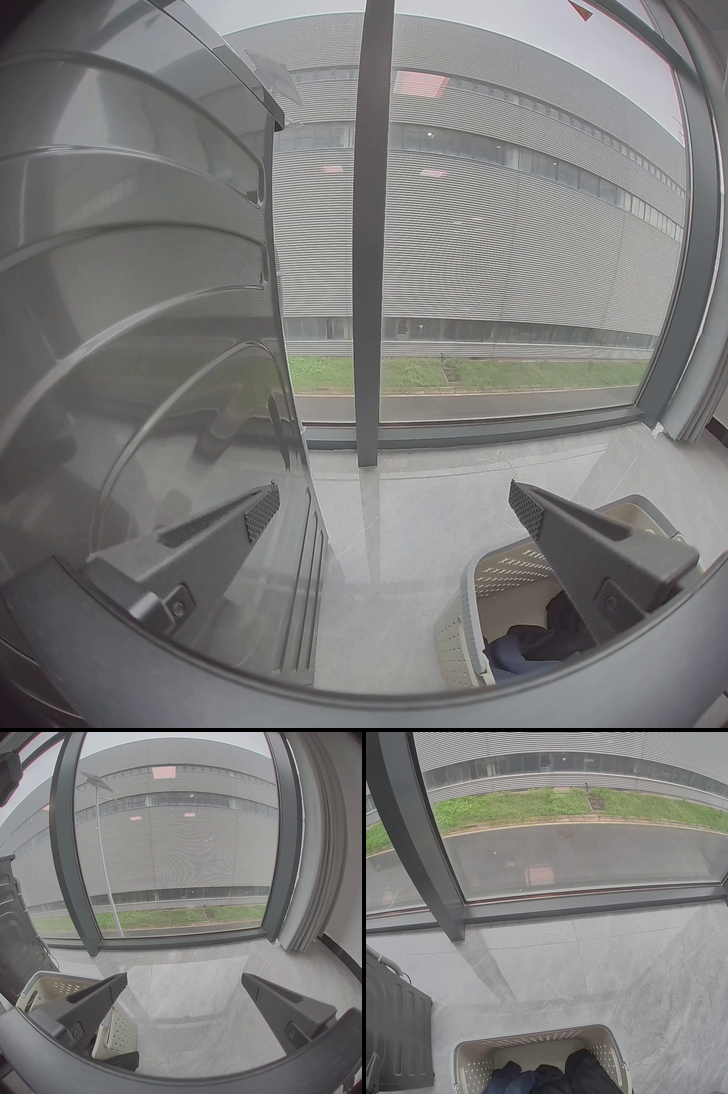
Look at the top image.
Is pixel (536,404) nearer the camera than pixel (474,567), or is it the reverse?
Pixel (474,567)
Range to pixel (199,393)? No need to be exact. Spell it out.
One hundred fifty-three millimetres
Work out whether pixel (299,446) or pixel (462,258) is the more distant one.
Pixel (462,258)
